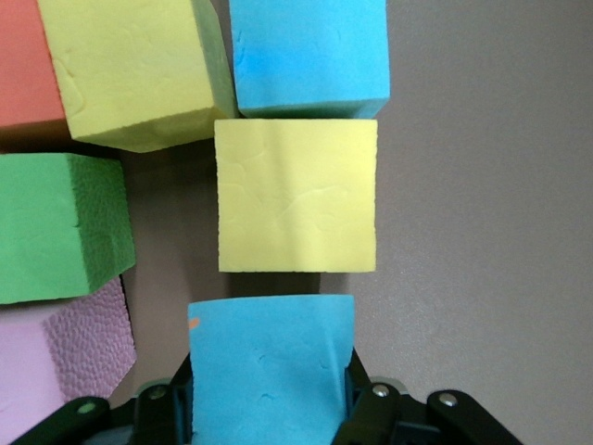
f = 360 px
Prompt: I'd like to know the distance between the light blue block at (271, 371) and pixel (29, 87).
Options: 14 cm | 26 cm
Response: 14 cm

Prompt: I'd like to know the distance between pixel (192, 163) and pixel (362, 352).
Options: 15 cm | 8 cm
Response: 15 cm

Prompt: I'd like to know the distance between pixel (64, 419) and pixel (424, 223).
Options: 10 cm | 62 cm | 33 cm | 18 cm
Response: 18 cm

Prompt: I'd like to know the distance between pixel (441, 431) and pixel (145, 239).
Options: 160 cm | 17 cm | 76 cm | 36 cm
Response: 17 cm

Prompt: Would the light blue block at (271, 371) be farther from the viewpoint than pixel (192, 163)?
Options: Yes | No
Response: No

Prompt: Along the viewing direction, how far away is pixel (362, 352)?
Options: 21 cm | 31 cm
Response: 21 cm

